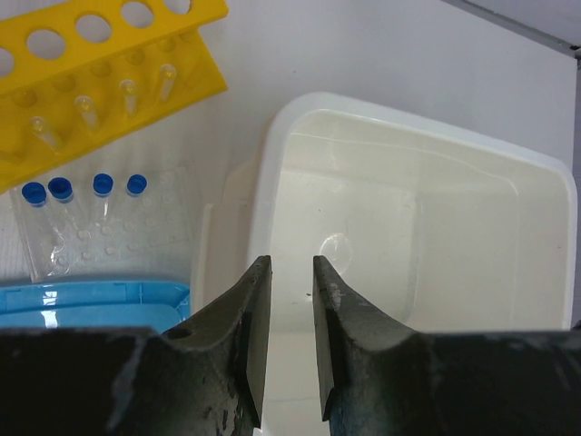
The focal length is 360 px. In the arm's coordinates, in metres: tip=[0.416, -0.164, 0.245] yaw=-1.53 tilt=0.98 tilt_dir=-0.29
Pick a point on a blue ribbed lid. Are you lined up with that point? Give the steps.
Blue ribbed lid: at (33, 191)
Where the gripper would land if it went straight down: (238, 251)
Offset right in the image ≈ -0.117 m
Offset up in the image ≈ 0.041 m
Image right, in the arm's axes = (cos(yaw), sin(yaw)) = (cos(-1.53), sin(-1.53)) = (0.041, -0.999)
Image up, in the arm's axes = (-sin(yaw), cos(yaw)) = (0.999, 0.041)
Move = offset right × image right + offset up × image up = -0.117 × (0.041, -0.999) + 0.041 × (0.999, 0.041) = (0.036, 0.119) m
New position = tip + move = (0.416, -0.164) + (0.036, 0.119) = (0.452, -0.045) m
Distance to move = √(0.036² + 0.119²) = 0.124 m
Lined up (within 0.02 m)? 0.124 ≥ 0.02, so no
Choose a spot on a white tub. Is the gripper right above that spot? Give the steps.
White tub: at (445, 222)
Where the gripper would land if it went straight down: (238, 251)
Offset right in the image ≈ 0.306 m
Offset up in the image ≈ 0.020 m
Image right, in the arm's axes = (cos(yaw), sin(yaw)) = (cos(-1.53), sin(-1.53)) = (0.041, -0.999)
Image up, in the arm's axes = (-sin(yaw), cos(yaw)) = (0.999, 0.041)
Move = offset right × image right + offset up × image up = 0.306 × (0.041, -0.999) + 0.020 × (0.999, 0.041) = (0.033, -0.305) m
New position = tip + move = (0.416, -0.164) + (0.033, -0.305) = (0.449, -0.469) m
Distance to move = √(0.033² + (-0.305)²) = 0.307 m
Lined up (within 0.02 m)? 0.307 ≥ 0.02, so no
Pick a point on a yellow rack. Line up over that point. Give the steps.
Yellow rack: at (65, 104)
Where the gripper would land if it went straight down: (238, 251)
Offset right in the image ≈ -0.108 m
Offset up in the image ≈ 0.121 m
Image right, in the arm's axes = (cos(yaw), sin(yaw)) = (cos(-1.53), sin(-1.53)) = (0.041, -0.999)
Image up, in the arm's axes = (-sin(yaw), cos(yaw)) = (0.999, 0.041)
Move = offset right × image right + offset up × image up = -0.108 × (0.041, -0.999) + 0.121 × (0.999, 0.041) = (0.116, 0.113) m
New position = tip + move = (0.416, -0.164) + (0.116, 0.113) = (0.532, -0.051) m
Distance to move = √(0.116² + 0.113²) = 0.162 m
Lined up before the move (within 0.02 m)? 0.162 ≥ 0.02, so no
